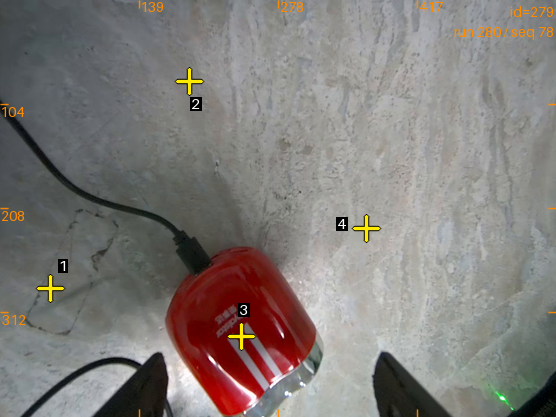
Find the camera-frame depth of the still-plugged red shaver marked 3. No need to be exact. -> 107 mm.
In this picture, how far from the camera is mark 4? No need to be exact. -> 160 mm.
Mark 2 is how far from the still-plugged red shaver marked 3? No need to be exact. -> 112 mm.
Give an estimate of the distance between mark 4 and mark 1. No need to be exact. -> 164 mm.
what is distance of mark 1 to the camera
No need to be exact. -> 116 mm.
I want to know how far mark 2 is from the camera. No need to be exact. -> 128 mm.
